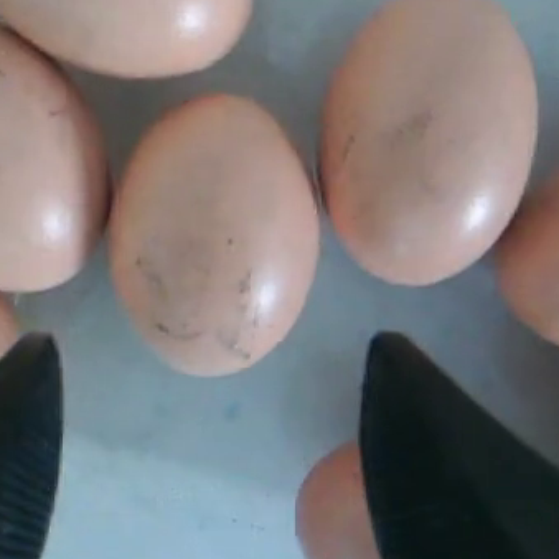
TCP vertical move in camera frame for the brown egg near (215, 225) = Up.
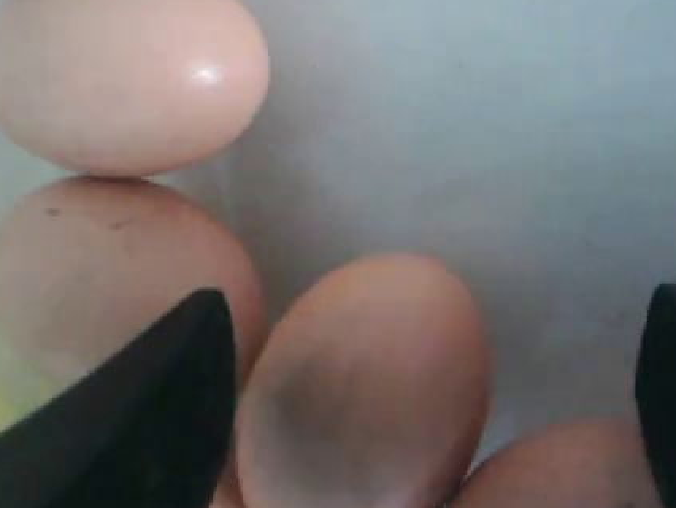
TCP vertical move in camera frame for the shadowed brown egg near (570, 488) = Down.
